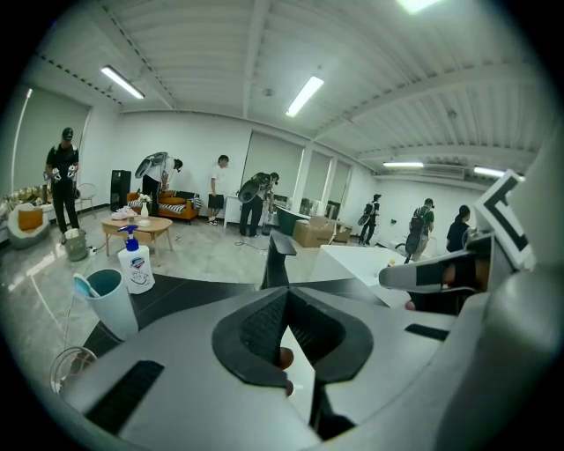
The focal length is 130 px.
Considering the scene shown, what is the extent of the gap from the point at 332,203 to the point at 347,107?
2966 millimetres

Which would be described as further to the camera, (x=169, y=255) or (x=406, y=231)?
(x=406, y=231)

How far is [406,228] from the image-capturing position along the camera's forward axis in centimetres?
341.4

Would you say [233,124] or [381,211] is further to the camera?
[381,211]

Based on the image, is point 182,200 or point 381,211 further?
point 381,211

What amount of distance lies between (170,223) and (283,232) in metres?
2.407

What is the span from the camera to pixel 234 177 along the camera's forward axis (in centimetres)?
314.8

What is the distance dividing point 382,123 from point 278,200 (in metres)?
3.109

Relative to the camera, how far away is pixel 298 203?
3844mm

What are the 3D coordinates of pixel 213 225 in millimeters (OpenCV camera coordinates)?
(-1627, 59, 2796)

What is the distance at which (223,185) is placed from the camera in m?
2.863

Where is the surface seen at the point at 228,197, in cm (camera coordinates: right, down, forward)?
(-124.6, -56.1, 275.3)

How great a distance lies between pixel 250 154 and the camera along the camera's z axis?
3179 mm

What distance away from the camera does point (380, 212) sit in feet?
14.322

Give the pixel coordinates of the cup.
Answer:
(107, 299)

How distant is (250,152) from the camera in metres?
3.167

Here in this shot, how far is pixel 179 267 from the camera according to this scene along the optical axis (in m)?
1.267

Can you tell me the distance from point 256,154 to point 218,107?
1504mm
